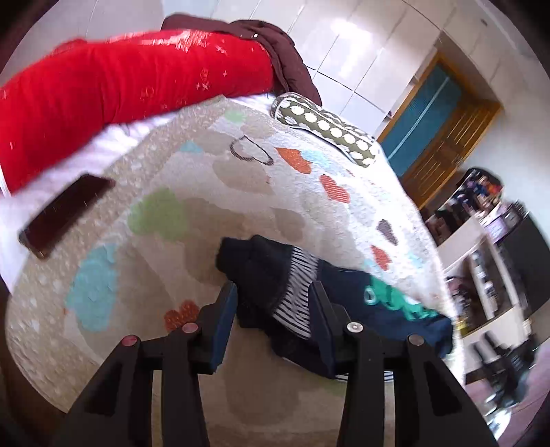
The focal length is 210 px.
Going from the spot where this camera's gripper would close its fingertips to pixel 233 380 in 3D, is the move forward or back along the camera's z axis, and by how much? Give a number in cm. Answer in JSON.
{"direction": "forward", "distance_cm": 3.7}

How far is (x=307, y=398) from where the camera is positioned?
17.9 centimetres

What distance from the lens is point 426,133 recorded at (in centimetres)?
235.8

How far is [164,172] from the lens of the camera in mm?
292

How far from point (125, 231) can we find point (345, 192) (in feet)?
1.532

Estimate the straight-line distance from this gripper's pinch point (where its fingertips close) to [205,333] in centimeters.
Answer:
6.4

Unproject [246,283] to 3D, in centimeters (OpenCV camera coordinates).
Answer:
(-2.7, 5.4, 21.2)

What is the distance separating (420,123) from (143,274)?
356.7 cm

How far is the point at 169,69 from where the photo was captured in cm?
30.2

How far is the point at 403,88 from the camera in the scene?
4.836 ft

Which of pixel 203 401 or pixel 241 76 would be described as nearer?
pixel 203 401

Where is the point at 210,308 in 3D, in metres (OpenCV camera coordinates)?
(-0.029, 0.035, 0.089)

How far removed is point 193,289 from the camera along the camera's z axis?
210 mm

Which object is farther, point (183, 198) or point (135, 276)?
point (183, 198)

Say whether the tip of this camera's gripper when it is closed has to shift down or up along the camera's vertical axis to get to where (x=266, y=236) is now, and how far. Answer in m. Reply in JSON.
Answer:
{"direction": "up", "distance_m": 0.028}

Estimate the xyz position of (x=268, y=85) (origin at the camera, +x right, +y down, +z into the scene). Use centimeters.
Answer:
(-1.8, -61.9, 74.1)

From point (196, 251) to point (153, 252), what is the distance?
0.053 m

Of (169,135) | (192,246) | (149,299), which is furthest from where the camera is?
(169,135)

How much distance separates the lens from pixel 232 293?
0.105 meters

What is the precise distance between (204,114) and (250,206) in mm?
339

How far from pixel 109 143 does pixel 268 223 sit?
334mm

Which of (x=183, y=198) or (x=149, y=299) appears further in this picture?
(x=183, y=198)

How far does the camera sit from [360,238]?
39.8 cm

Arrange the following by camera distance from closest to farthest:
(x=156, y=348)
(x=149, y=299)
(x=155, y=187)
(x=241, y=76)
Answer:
(x=156, y=348) < (x=149, y=299) < (x=155, y=187) < (x=241, y=76)

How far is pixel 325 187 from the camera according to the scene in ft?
1.502

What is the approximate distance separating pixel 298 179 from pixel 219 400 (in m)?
0.411

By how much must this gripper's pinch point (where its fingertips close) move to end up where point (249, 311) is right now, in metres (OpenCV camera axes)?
(-0.024, 0.048, 0.076)
